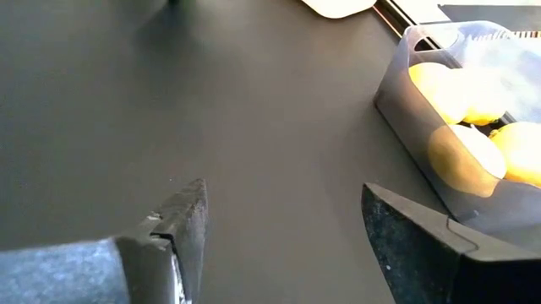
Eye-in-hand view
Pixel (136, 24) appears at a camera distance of 337 millimetres.
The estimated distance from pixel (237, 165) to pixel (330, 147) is 94 millimetres.
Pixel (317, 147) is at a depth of 272 millimetres.
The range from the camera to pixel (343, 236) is 226 millimetres.
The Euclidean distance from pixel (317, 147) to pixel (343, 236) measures 88 millimetres.
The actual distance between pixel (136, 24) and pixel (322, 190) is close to 299 millimetres.
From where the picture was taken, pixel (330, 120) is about 295 millimetres away.
